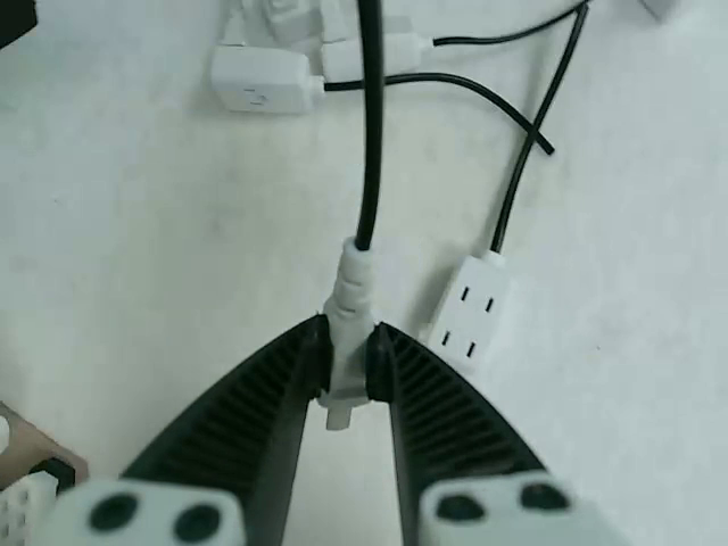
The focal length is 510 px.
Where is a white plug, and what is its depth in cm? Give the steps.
Pixel: (254, 79)
Endpoints: (210, 76), (323, 83)
Size in the image = √((323 − 210)² + (83 − 76)²) = 113 px
Physical size ≈ 5.7 cm
Depth = focal length × physical size ÷ size in the image = 510 × 5.7 ÷ 113 = 25.7 cm
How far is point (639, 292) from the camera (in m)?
0.253
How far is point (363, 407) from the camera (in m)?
0.249
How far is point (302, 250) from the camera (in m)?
0.265
